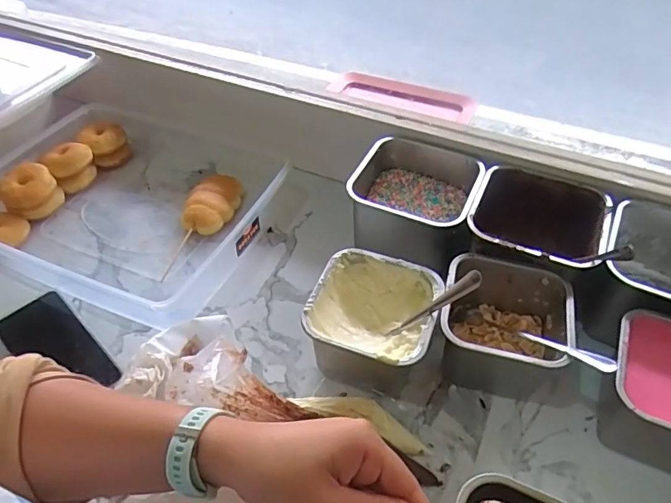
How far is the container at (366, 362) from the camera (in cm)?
50.5
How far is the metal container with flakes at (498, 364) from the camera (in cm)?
50.4
